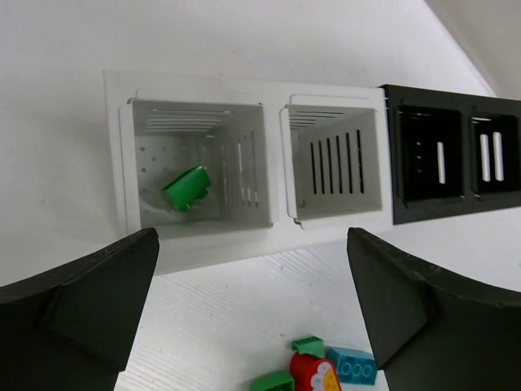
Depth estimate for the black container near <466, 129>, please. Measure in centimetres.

27.7cm.

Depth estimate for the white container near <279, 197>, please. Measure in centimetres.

19.7cm.

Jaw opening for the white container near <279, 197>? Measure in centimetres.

10.3cm.

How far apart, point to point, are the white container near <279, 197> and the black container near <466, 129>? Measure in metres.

0.196m.

